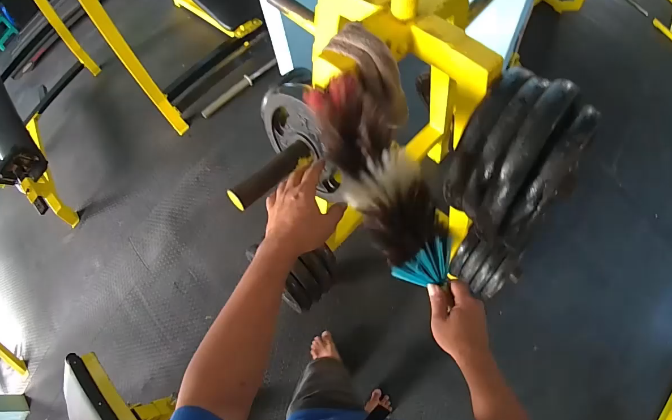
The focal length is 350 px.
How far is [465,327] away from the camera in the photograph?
0.407m

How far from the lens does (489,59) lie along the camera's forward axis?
496mm

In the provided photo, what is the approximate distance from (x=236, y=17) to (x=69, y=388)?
6.126 feet

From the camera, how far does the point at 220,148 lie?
5.520 feet

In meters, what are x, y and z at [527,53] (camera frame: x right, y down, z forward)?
(1.229, -1.059, 1.885)

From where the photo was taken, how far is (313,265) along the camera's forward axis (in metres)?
0.932

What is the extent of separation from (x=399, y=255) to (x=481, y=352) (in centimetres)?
17.2

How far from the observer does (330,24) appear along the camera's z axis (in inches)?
27.16

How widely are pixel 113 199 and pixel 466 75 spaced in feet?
6.040

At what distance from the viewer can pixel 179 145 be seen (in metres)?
1.725

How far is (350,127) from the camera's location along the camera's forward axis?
1.599ft

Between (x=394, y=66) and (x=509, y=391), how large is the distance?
513 mm

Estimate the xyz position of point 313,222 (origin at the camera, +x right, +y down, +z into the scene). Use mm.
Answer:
(-28, 16, 442)

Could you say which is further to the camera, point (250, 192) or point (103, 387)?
point (103, 387)

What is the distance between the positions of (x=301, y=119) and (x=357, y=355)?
94.6 centimetres

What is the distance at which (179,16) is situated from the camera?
6.936 feet

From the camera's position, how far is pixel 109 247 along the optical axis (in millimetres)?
1518

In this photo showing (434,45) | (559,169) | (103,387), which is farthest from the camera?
(103,387)

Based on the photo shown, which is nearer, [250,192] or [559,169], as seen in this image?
[559,169]

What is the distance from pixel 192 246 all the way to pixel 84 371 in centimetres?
81.1

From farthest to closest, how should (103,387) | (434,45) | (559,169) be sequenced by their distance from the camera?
(103,387) → (434,45) → (559,169)

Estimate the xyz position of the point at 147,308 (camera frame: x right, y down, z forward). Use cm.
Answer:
(-86.1, 42.8, 137.1)
